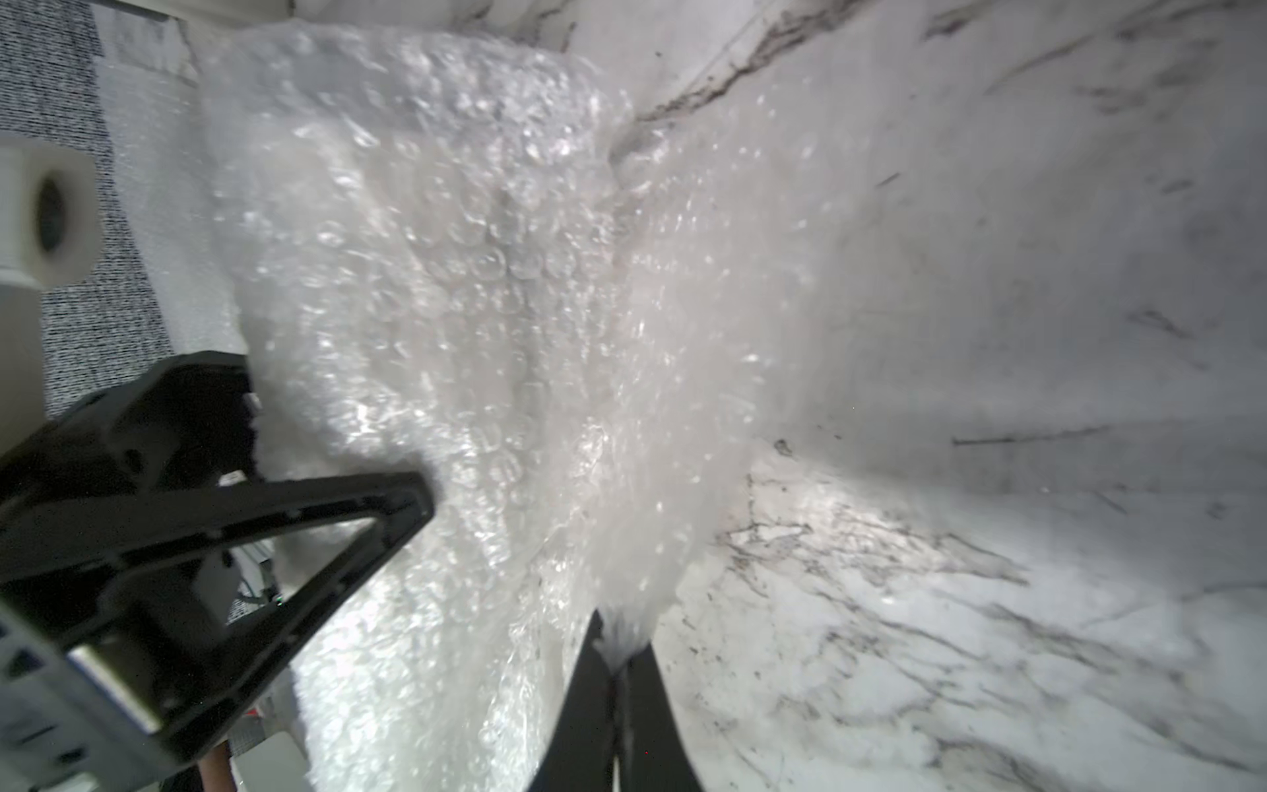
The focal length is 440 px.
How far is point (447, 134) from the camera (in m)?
0.107
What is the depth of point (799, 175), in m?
0.107
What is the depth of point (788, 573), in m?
0.129
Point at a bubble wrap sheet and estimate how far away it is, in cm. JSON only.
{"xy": [503, 328], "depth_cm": 12.8}
